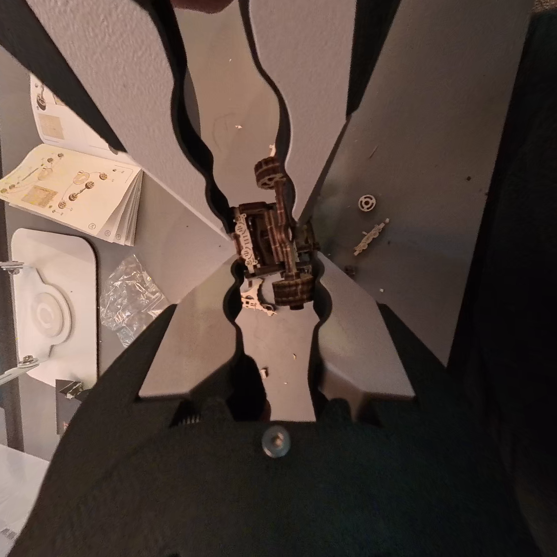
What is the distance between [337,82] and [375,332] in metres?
0.077

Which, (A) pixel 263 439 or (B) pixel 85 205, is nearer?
(A) pixel 263 439

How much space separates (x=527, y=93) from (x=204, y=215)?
0.229 metres

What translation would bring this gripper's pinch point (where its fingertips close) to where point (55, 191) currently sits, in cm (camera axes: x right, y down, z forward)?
(-23.9, -7.8, 9.9)

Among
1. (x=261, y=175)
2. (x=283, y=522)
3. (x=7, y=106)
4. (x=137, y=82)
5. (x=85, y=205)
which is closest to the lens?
(x=283, y=522)

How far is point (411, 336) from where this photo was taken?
7.8 centimetres

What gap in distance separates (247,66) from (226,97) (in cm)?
3.1

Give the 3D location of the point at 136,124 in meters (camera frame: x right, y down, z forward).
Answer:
(-0.043, -0.046, 0.070)

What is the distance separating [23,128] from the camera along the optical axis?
30.6 cm

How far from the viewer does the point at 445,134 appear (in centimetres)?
16.9

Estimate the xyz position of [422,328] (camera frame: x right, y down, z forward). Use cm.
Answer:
(11.7, 4.1, 19.0)

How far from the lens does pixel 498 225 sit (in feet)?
0.547

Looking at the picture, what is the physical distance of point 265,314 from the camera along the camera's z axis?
232 mm

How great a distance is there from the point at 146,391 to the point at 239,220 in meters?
0.079

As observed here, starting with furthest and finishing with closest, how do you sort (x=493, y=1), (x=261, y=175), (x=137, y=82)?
(x=493, y=1) > (x=261, y=175) > (x=137, y=82)

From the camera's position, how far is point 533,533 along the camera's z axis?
179 mm

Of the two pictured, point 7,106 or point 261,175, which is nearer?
point 261,175

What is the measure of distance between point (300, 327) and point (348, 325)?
142 mm

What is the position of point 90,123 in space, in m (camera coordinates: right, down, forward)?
(-0.055, -0.046, 0.069)

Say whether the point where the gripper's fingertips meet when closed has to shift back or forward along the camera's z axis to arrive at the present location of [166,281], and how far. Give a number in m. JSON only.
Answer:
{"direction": "forward", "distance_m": 0.113}

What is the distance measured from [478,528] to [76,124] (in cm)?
39.8

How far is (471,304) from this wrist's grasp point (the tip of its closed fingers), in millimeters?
153

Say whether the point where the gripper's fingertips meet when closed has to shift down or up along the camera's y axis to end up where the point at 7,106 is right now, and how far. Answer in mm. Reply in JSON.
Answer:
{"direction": "up", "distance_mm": 212}

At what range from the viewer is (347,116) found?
2.94 inches

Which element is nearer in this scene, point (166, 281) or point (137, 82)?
point (137, 82)

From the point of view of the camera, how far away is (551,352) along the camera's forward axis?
154 mm

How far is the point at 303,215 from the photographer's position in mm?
111
